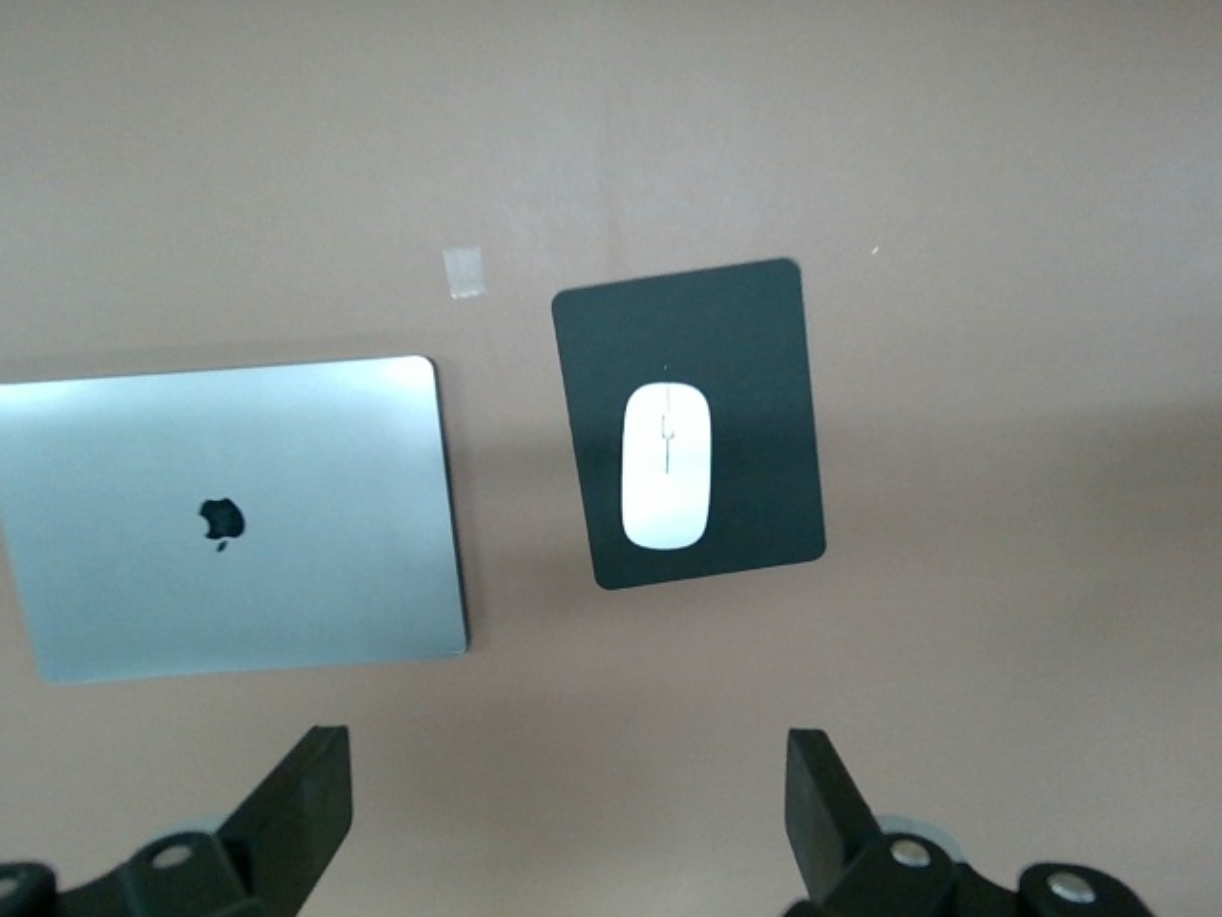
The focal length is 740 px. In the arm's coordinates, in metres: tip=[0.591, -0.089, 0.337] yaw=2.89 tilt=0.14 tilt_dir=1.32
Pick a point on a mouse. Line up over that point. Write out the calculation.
Mouse: pixel (669, 421)
Spot straight below the gripper: (601, 441)
Error right in the image ≈ 0.045 m
Error up in the image ≈ 0.015 m
Image right, in the arm's axes = (cos(yaw), sin(yaw)) = (cos(2.89), sin(2.89)) = (-0.969, 0.249)
Image up, in the arm's axes = (-sin(yaw), cos(yaw)) = (-0.249, -0.969)
Move = error right × image right + error up × image up = 0.045 × (-0.969, 0.249) + 0.015 × (-0.249, -0.969) = (-0.047, -0.003) m
New position = tip + move = (0.591, -0.089) + (-0.047, -0.003) = (0.544, -0.092) m
Length of the move = √((-0.047)² + (-0.003)²) = 0.047 m
Lined up to begin with (within 0.02 m)? 0.047 ≥ 0.02, so no
